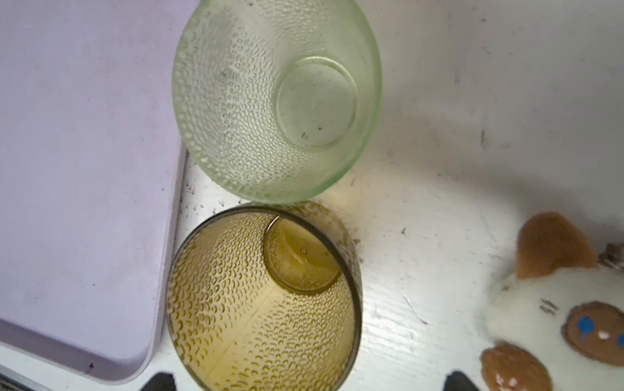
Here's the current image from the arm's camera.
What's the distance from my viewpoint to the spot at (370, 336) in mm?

Around 212 millimeters.

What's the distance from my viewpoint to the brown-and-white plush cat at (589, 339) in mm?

Around 155 millimeters.

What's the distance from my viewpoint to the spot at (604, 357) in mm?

Around 155 millimeters.

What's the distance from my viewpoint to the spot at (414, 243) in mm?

Around 199 millimeters.

